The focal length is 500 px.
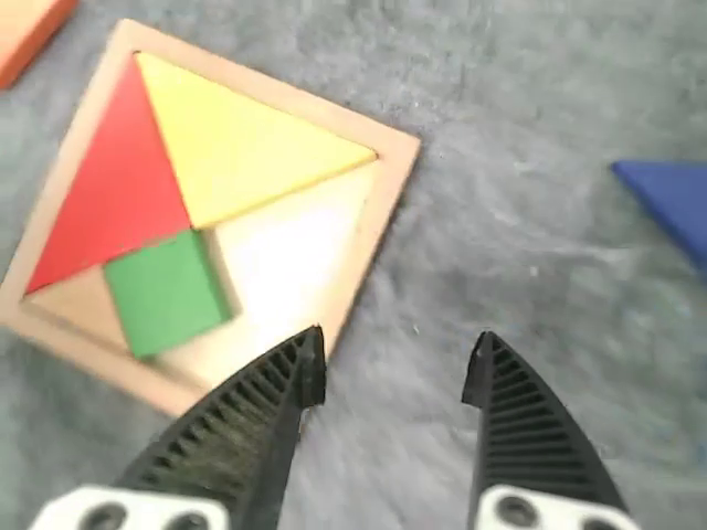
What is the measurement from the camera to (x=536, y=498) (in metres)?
0.074

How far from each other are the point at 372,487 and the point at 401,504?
0.011 meters

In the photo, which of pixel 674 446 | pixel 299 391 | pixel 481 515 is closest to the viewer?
pixel 481 515

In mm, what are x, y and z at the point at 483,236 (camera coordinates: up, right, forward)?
(10, 41, 170)

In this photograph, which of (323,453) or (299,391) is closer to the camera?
(299,391)

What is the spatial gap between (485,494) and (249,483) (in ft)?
0.122

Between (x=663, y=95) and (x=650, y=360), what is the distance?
0.285 feet

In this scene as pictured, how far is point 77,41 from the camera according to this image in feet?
0.643

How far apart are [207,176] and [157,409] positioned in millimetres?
88

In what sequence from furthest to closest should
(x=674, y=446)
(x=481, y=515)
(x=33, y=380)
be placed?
1. (x=33, y=380)
2. (x=674, y=446)
3. (x=481, y=515)

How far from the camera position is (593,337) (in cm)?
16.4

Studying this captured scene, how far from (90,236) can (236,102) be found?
7.3 centimetres

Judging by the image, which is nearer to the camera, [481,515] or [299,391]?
[481,515]

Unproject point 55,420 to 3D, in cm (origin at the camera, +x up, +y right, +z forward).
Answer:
(-5.9, -11.8, 19.1)

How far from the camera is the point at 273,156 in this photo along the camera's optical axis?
175mm

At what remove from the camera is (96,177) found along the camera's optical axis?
0.605 feet

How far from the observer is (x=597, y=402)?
0.163 metres

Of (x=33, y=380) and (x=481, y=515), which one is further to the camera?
(x=33, y=380)

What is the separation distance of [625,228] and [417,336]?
3.03 inches

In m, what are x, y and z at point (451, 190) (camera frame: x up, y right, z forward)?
(0.026, 0.030, 0.172)

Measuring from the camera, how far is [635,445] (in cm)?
16.1

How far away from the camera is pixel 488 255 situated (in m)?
0.169

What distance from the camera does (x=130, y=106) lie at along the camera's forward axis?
7.25 inches
